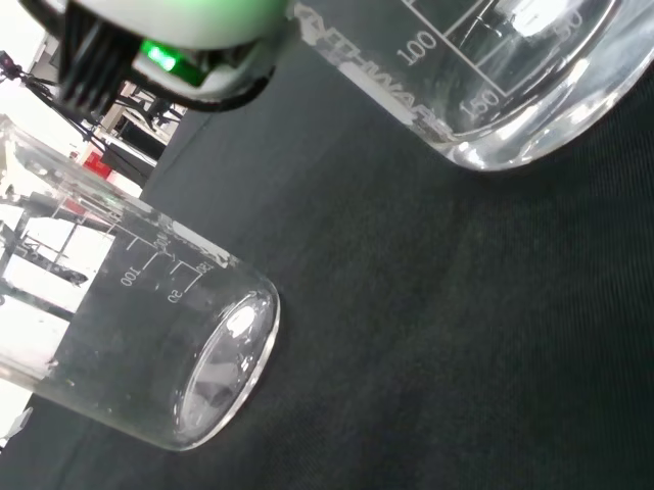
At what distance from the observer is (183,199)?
429mm

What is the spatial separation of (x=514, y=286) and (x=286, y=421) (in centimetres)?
6.9

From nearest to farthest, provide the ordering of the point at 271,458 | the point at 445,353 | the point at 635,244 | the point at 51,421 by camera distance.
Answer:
the point at 635,244, the point at 445,353, the point at 271,458, the point at 51,421

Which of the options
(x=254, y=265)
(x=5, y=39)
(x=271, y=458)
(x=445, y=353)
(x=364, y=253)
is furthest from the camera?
(x=5, y=39)

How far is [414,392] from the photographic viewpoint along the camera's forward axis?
4.76 inches

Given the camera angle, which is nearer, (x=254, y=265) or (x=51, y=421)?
(x=254, y=265)

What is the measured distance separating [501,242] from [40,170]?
0.371 ft

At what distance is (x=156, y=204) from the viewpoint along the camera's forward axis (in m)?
0.512

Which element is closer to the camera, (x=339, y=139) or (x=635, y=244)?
(x=635, y=244)

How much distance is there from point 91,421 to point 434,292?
0.225m

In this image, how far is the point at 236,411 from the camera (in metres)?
0.178

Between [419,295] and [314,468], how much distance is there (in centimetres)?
4.3

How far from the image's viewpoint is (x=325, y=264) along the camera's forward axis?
0.186 meters

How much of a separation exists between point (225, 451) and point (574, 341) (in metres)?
0.107

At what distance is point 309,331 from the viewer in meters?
0.170

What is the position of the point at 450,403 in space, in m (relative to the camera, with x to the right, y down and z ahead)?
(0.021, 0.028, 0.111)

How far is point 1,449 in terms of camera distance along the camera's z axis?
1.449 feet

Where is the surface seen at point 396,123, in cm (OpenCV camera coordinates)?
(2.2, -4.0, 20.3)

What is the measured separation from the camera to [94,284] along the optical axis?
16.6 centimetres

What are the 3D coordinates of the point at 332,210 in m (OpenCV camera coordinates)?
(0.001, -0.012, 0.205)

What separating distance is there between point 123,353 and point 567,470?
123 millimetres

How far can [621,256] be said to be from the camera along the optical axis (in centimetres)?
9.9

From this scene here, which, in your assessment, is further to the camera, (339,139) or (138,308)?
(339,139)
